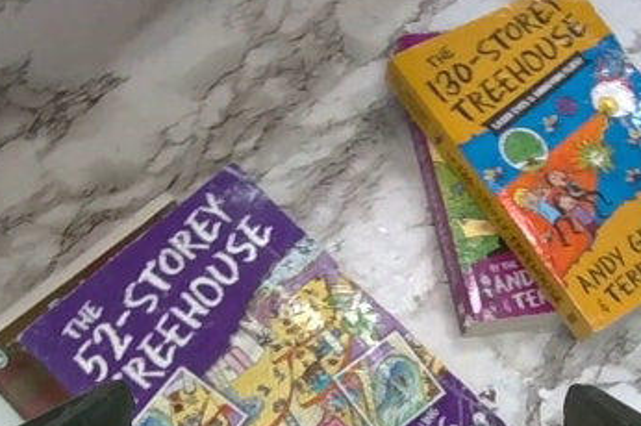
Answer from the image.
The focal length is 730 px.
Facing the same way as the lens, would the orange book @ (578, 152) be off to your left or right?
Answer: right
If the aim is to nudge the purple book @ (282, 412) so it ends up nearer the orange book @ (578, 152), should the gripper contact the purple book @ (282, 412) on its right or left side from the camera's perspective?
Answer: left
